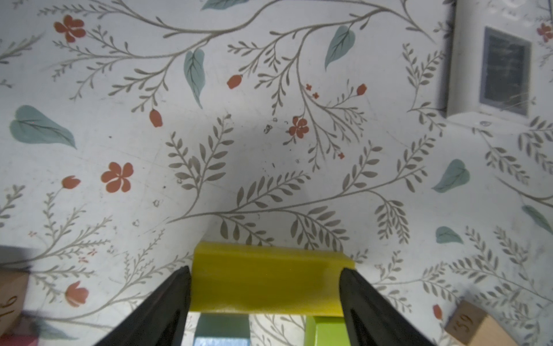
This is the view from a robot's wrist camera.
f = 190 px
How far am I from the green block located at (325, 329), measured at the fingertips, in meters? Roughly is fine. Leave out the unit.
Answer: 0.05
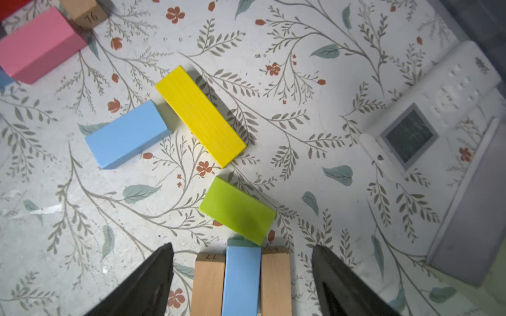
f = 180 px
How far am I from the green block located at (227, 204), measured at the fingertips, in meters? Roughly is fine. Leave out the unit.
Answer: 0.06
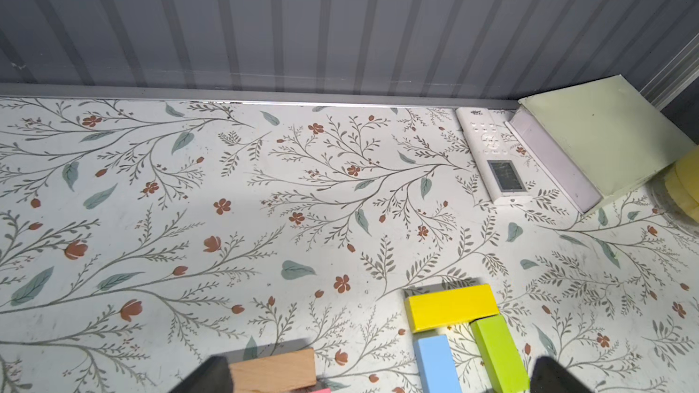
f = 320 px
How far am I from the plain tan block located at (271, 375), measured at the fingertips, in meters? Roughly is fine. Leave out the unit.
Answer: 0.18
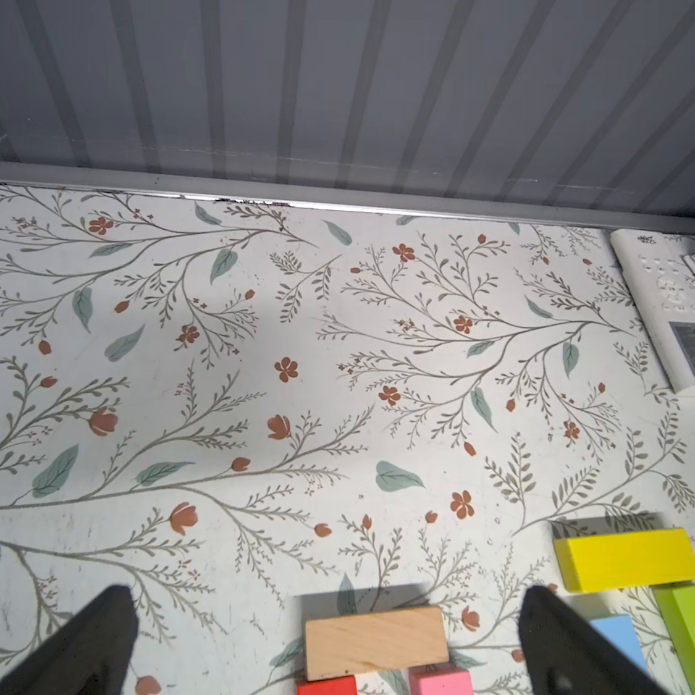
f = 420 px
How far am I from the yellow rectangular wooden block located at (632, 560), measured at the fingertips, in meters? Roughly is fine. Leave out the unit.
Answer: 0.26
